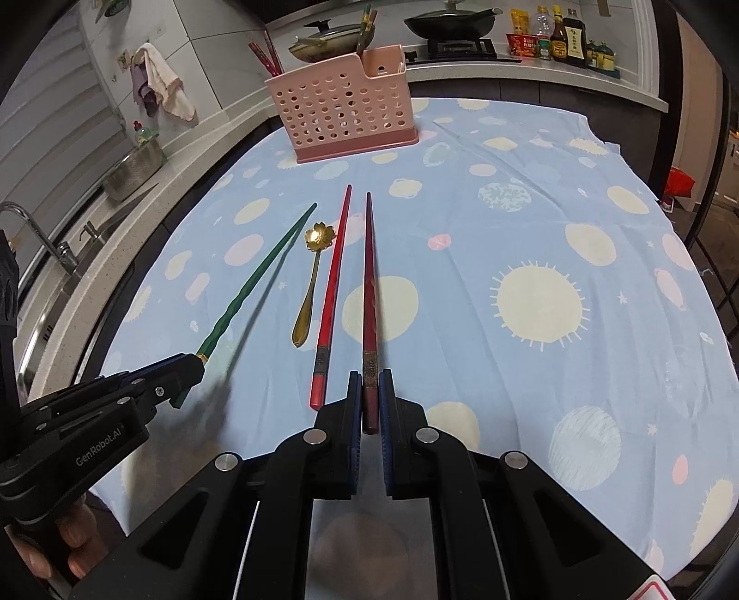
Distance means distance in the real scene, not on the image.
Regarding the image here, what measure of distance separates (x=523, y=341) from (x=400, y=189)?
0.634 ft

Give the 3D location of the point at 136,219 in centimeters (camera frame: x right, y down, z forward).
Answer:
(-39.3, -15.2, 34.0)

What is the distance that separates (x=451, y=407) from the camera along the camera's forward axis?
5.55 inches

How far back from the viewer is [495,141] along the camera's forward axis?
1.004 ft

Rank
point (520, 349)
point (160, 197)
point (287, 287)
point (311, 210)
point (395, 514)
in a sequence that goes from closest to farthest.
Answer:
point (395, 514) < point (520, 349) < point (287, 287) < point (311, 210) < point (160, 197)

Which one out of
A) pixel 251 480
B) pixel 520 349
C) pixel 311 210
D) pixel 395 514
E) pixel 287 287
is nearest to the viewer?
pixel 251 480

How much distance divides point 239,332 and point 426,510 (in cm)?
18.1

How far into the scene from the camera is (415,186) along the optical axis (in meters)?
0.268

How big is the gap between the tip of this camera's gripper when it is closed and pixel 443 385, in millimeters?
43

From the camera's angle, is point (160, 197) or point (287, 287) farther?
point (160, 197)

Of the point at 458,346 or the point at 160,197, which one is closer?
the point at 458,346

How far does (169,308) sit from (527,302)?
336 millimetres

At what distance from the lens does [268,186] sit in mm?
361

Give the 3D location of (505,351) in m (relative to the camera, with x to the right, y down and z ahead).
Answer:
(0.077, 0.024, 0.151)

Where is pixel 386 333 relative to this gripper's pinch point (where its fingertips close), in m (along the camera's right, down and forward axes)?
(0.009, -0.022, 0.049)

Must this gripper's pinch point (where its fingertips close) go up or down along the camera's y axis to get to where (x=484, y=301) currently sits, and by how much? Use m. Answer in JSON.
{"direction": "up", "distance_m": 0.042}

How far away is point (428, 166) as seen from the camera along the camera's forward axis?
0.290 metres

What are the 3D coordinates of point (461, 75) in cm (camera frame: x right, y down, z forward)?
(23.5, -60.9, 52.9)

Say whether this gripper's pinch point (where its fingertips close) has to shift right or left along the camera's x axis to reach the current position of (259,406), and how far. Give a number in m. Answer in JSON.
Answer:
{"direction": "left", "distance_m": 0.072}

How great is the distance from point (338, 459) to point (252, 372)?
137 millimetres

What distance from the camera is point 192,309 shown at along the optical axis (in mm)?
245

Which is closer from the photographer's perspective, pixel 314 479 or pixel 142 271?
pixel 314 479

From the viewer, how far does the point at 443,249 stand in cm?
20.9

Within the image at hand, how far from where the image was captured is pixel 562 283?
0.543 ft

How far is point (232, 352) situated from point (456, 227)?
0.203 metres

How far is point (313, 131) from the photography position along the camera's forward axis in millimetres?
340

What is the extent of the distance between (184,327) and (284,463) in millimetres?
232
